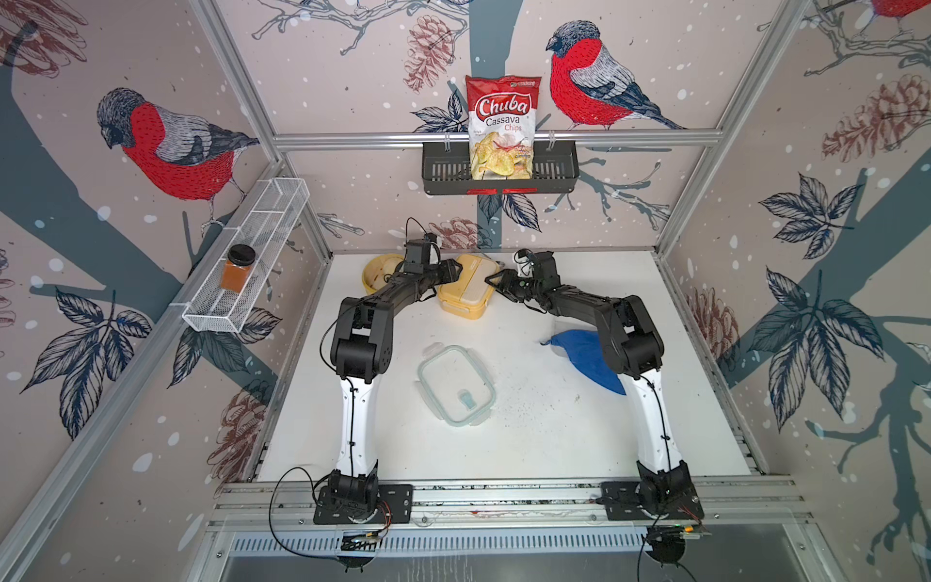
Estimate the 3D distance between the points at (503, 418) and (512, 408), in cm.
3.4
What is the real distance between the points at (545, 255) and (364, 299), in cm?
47.2
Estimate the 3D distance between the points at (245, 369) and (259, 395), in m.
0.093
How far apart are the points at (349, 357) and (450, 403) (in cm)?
35.1
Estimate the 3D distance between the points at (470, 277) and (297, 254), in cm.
56.6
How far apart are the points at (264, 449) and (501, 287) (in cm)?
70.7
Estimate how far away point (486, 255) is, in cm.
122.9
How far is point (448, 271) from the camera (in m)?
0.971
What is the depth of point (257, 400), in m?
0.899
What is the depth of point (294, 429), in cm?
90.5
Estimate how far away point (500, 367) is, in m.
0.961
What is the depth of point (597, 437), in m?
0.862
